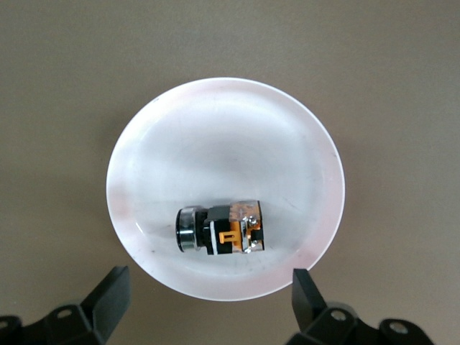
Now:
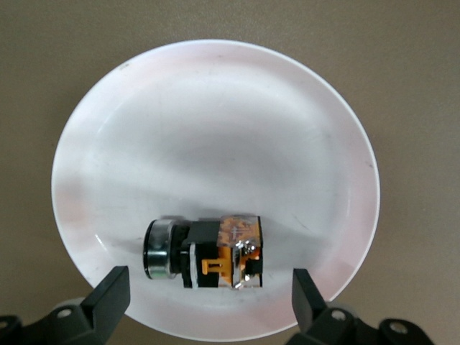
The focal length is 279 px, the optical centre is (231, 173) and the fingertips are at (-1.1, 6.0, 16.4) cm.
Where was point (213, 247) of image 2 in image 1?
[226, 222]
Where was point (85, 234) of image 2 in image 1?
[129, 224]
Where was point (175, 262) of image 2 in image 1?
[200, 237]
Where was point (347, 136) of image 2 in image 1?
[316, 135]
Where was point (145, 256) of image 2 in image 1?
[178, 234]
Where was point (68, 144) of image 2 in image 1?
[116, 158]
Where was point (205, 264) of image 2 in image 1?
[221, 236]
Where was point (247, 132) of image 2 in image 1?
[244, 139]
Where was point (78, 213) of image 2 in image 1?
[123, 209]
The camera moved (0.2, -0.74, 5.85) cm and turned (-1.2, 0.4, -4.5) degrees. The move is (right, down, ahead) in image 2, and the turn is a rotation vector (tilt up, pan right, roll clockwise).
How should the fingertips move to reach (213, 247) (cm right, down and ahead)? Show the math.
Same point in image 1: (226, 222)
Lens distortion: small
With the camera's turn undone = (226, 222) rotated by (1.2, -0.4, 4.5) degrees = (220, 215)
Disparity in y = 215 - 247 = -32 px
Pixels from centre = 215 - 173 = 42 px
Depth = (focal length · move down - pixels from centre · move ahead) / disparity = (279 · (-0.74) - 42 · 5.85) / (-32) = (-206.46 - 245.7) / (-32) = -452.16 / (-32) = 14.1 cm
Right of the camera = (x - centre x) · depth / focal length = (213 - 231) · 14.1 / 279 = -0.9 cm
Down from the camera = (y - centre y) · depth / focal length = (247 - 173) · 14.1 / 279 = 3.7 cm
Offset = (right, down, depth) - fingertips = (-0.9, 3.7, 14.1) - (-1.1, 6.0, 16.4) = (0.2, -2.3, -2.3) cm
If I closed now, would that point be between the fingertips? no
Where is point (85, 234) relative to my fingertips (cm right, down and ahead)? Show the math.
Same point in image 1: (129, 224)
Lens distortion: small
With the camera's turn undone = (129, 224) rotated by (1.2, -0.4, 4.5) degrees = (124, 210)
Disparity in x = 124 - 85 = 39 px
Pixels from centre = 124 - 231 = -107 px
Depth = (focal length · move right - pixels from centre · move ahead) / disparity = (279 · 0.2 - (-107) · 5.85) / 39 = (55.8 - (-625.95)) / 39 = 681.75 / 39 = 17.5 cm
Right of the camera = (x - centre x) · depth / focal length = (85 - 231) · 17.5 / 279 = -9.2 cm
Down from the camera = (y - centre y) · depth / focal length = (234 - 173) · 17.5 / 279 = 3.8 cm
Offset = (right, down, depth) - fingertips = (-9.2, 3.8, 17.5) - (-1.1, 6.0, 16.4) = (-8.1, -2.2, 1.1) cm
If I closed now, would that point be between the fingertips? no
